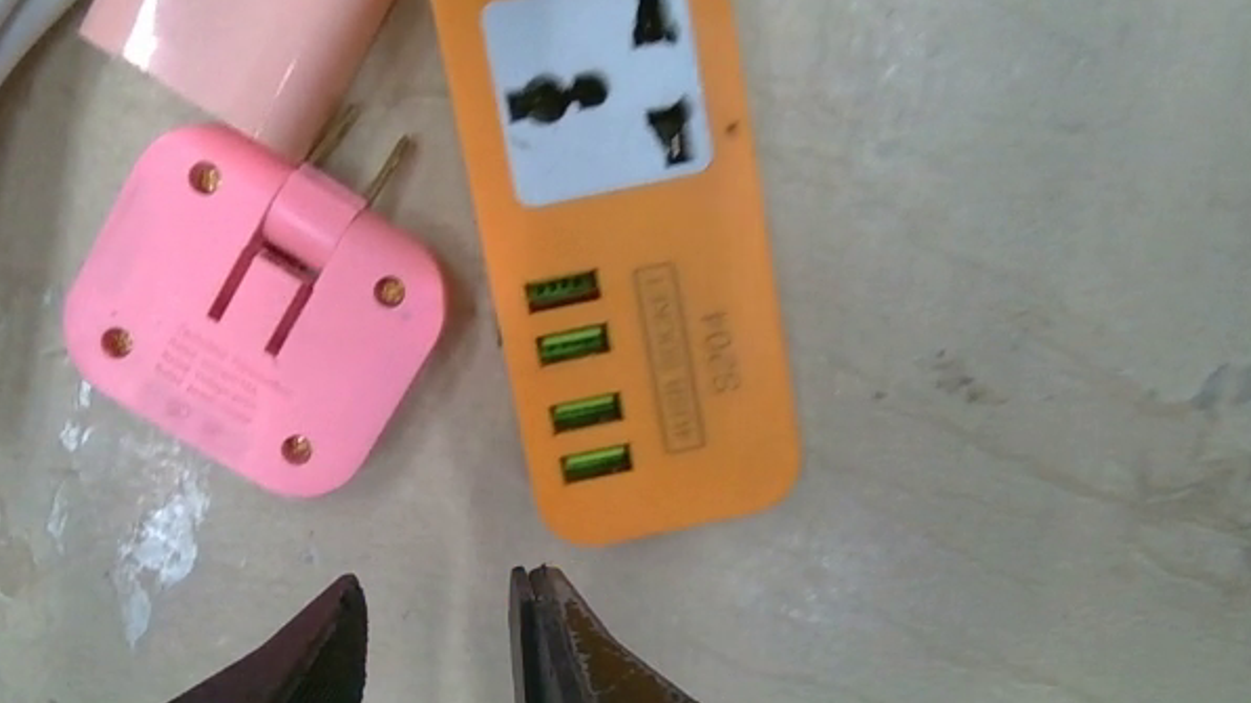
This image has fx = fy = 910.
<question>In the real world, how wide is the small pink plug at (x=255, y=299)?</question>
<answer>6.4 centimetres.</answer>
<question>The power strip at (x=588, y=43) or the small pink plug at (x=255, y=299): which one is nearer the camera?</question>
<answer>The power strip.</answer>
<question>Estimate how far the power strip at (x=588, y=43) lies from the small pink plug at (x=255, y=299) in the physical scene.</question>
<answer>7.6 centimetres.</answer>
